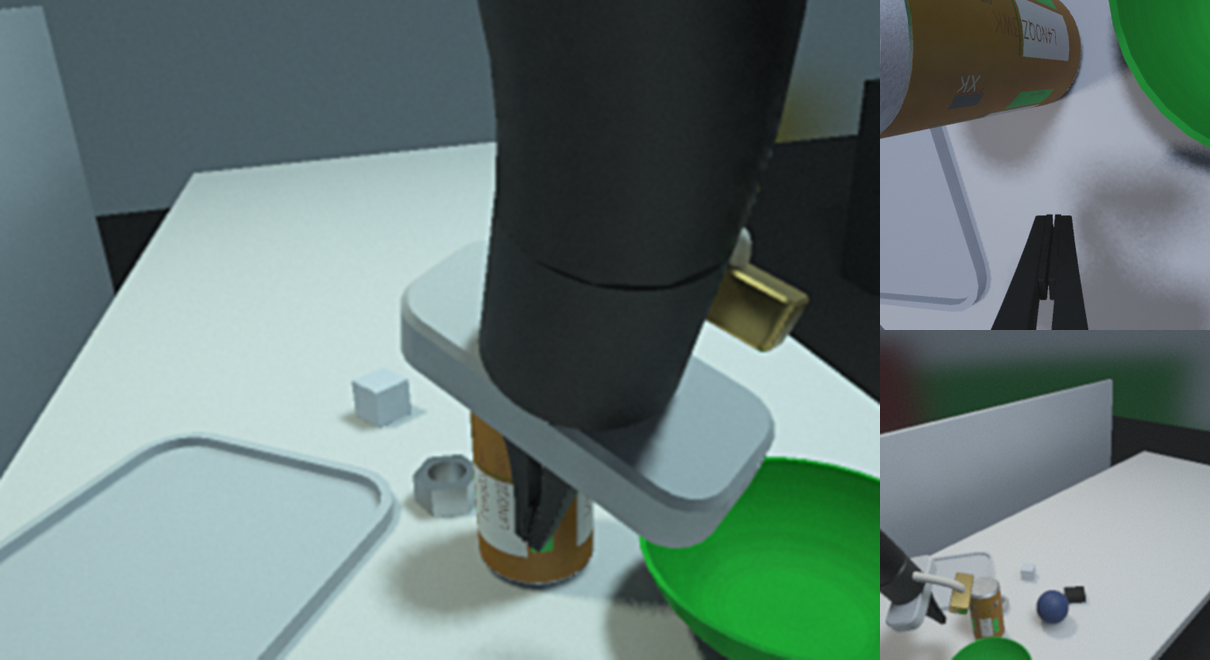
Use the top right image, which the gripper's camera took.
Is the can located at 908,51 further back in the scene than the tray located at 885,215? nope
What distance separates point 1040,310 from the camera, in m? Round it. 0.25 m
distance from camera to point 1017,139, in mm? 210 mm
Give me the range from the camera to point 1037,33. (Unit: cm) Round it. 12 cm
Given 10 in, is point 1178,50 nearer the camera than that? yep
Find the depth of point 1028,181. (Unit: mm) 215 mm
